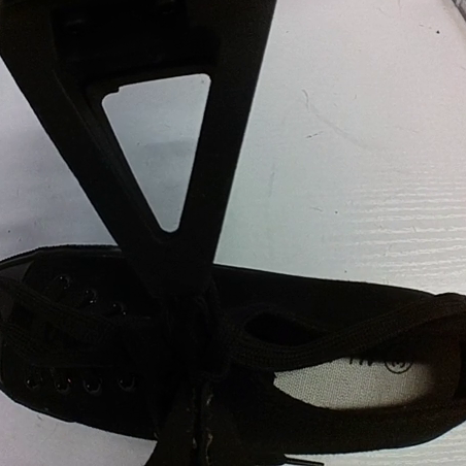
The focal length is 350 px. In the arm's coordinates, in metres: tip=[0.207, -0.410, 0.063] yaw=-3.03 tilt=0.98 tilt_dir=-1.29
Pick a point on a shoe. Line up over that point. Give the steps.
Shoe: pixel (266, 367)
Going straight down, the gripper lands at: (239, 390)
Gap right in the picture ≈ 0.018 m
Gap up in the picture ≈ 0.007 m
Picture right, in the arm's axes = (cos(yaw), sin(yaw)) = (cos(-3.03), sin(-3.03)) = (-0.994, -0.111)
Picture up, in the arm's axes = (-sin(yaw), cos(yaw)) = (0.111, -0.994)
Move = gap right × picture right + gap up × picture up = 0.018 × (-0.994, -0.111) + 0.007 × (0.111, -0.994) = (-0.017, -0.009) m
New position = tip + move = (0.207, -0.410) + (-0.017, -0.009) = (0.190, -0.419) m
Distance to move = √((-0.017)² + (-0.009)²) = 0.019 m
Already lined up (within 0.02 m)? 0.019 < 0.02, so yes
